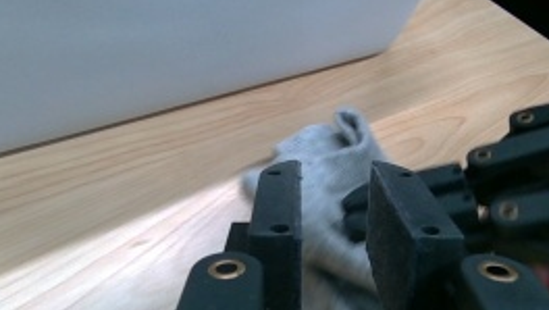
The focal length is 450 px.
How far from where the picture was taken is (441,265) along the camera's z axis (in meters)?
0.071

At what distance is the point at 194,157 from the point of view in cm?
18.8

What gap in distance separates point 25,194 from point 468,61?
0.305m

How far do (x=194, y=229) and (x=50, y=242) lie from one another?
46 millimetres

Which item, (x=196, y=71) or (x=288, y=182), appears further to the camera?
(x=196, y=71)

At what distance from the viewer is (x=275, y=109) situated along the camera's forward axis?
0.226m

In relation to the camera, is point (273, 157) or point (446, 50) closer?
point (273, 157)

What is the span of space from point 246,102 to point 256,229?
0.156 metres

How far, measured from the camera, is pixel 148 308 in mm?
139

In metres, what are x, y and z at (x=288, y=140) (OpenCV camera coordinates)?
(0.006, -0.006, 0.196)

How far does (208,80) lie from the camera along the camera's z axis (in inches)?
7.90

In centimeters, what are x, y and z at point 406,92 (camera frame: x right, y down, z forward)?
(8.1, -3.8, 27.6)

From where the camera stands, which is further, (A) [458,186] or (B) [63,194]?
(B) [63,194]

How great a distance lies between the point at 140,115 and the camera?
0.627 ft

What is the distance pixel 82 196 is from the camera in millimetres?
160

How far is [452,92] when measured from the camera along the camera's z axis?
294 millimetres

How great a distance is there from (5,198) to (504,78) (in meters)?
0.327
